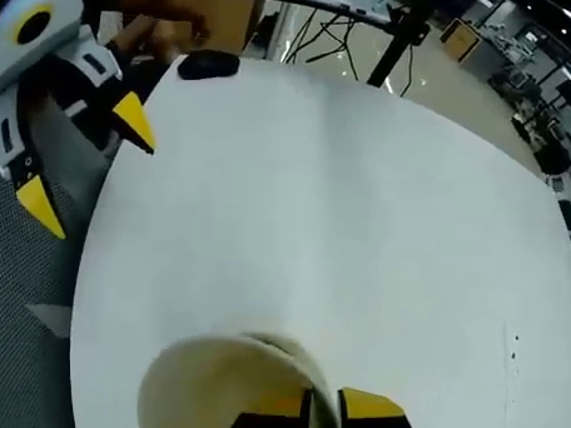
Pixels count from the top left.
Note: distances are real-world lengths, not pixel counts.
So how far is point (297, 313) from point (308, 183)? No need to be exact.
Around 6 inches, point to point.
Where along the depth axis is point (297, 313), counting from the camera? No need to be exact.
It's 9 inches away.
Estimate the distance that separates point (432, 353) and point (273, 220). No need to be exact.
9 inches
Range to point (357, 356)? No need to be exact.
About 9 inches from the camera.
